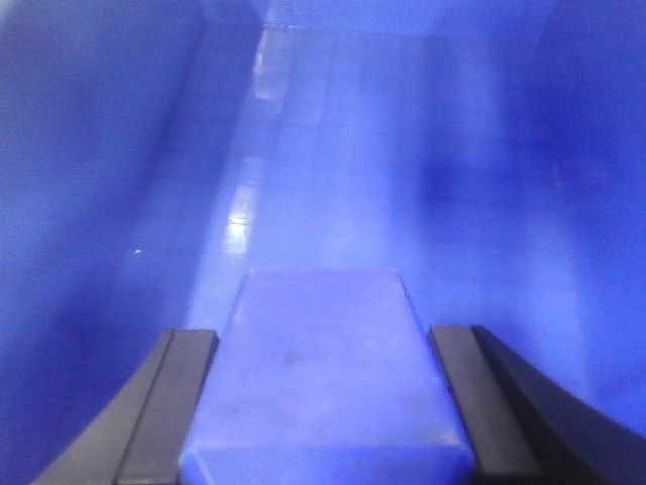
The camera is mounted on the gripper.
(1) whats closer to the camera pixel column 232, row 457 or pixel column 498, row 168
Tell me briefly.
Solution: Pixel column 232, row 457 sits closer.
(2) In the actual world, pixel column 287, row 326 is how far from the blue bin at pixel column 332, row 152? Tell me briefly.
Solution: ~30.4 centimetres
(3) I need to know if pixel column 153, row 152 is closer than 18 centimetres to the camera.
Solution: No.
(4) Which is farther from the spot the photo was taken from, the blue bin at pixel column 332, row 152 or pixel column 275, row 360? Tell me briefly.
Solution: The blue bin at pixel column 332, row 152 lies farther out.
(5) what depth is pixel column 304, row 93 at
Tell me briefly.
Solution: Approximately 42.4 centimetres.
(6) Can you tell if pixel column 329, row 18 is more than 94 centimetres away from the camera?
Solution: No.
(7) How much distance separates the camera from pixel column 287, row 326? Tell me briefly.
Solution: Estimated at 9.7 centimetres.
